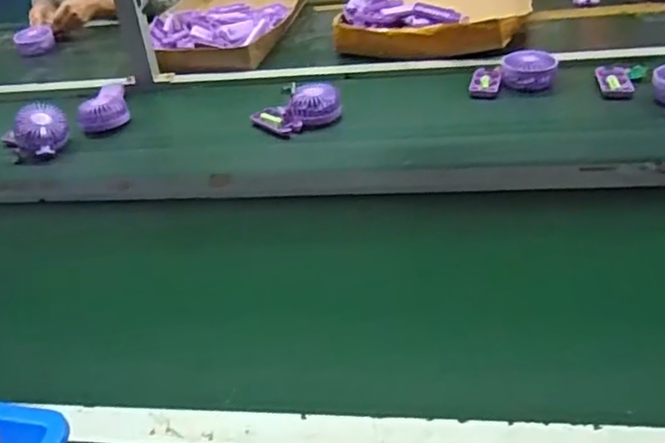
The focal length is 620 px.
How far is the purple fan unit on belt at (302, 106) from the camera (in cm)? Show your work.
Endpoints: (252, 123), (341, 96)
Actual size ≈ 15.1 cm
Size in pixels = √((341 − 252)² + (123 − 96)²) = 93 px
Distance from the camera = focal length × actual size / size in pixels = 620 × 15.1 / 93 = 100.7 cm
